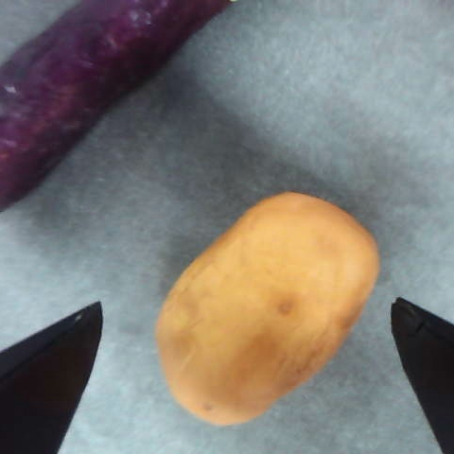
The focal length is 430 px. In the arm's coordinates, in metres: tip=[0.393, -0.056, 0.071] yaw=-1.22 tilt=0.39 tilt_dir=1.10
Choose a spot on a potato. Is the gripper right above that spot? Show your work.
Potato: pixel (270, 305)
Spot straight below the gripper: (248, 314)
Offset right in the picture ~ 0.006 m
Offset up in the picture ~ 0.003 m
Picture right, in the arm's axes = (cos(yaw), sin(yaw)) = (cos(-1.22), sin(-1.22)) = (0.344, -0.939)
Picture up, in the arm's axes = (-sin(yaw), cos(yaw)) = (0.939, 0.344)
Move = offset right * picture right + offset up * picture up = 0.006 * (0.344, -0.939) + 0.003 * (0.939, 0.344) = (0.005, -0.005) m
New position = tip + move = (0.393, -0.056) + (0.005, -0.005) = (0.398, -0.061) m
Length of the move = sqrt(0.005**2 + (-0.005)**2) = 0.007 m
Lined up (within 0.02 m)? 0.007 < 0.02, so yes
